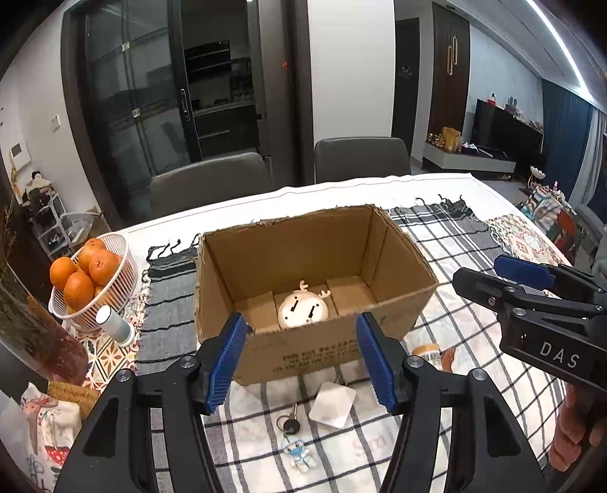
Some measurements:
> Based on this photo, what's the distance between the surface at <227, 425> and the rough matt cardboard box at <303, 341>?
173 mm
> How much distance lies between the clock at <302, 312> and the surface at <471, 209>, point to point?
613 mm
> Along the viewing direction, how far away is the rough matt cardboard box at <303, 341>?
198 mm
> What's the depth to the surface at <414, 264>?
237 mm
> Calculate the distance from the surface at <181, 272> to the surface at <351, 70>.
1434 mm
